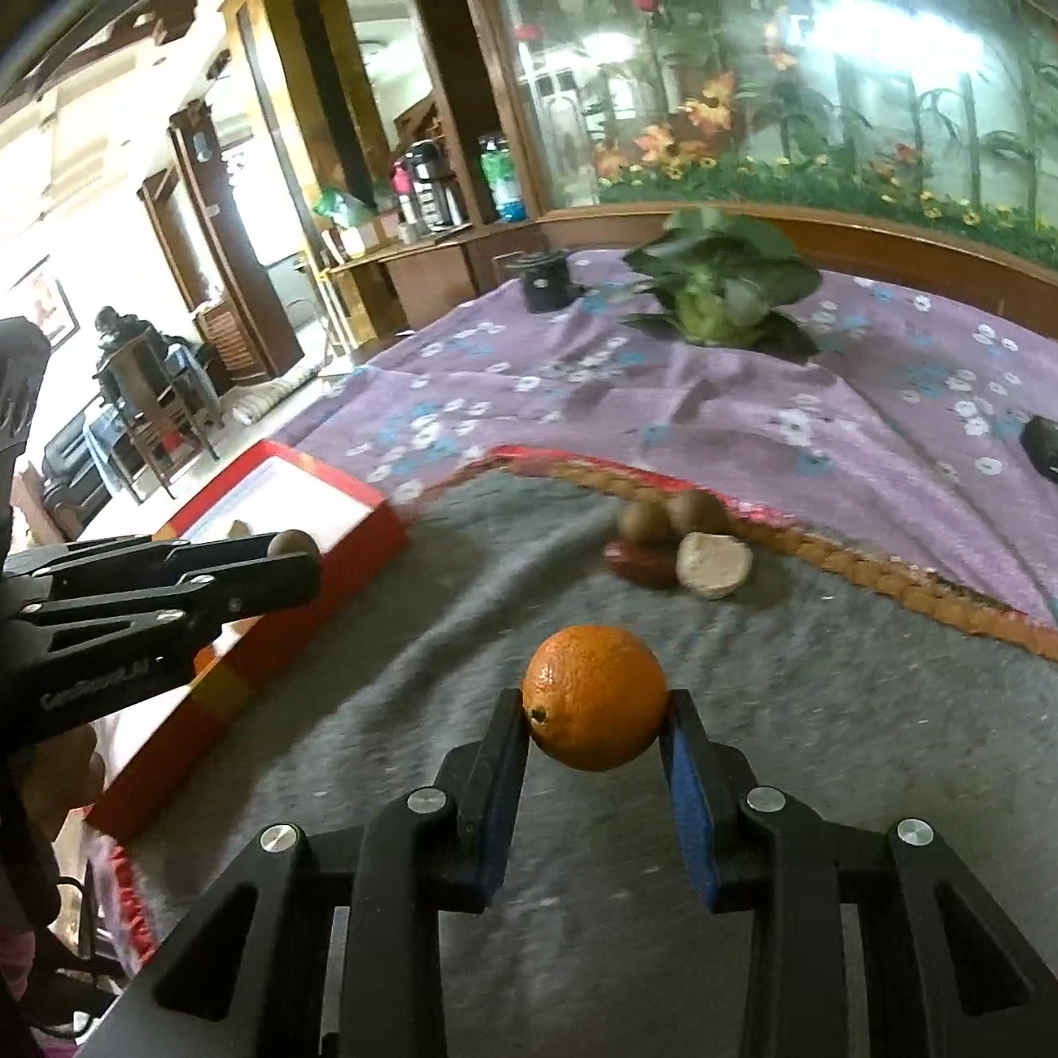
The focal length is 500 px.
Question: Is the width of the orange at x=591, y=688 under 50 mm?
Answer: Yes

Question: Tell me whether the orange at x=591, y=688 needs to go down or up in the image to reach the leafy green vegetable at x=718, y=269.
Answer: Up

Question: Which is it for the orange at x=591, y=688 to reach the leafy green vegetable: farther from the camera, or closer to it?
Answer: Farther

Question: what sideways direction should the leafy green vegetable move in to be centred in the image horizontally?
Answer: Left

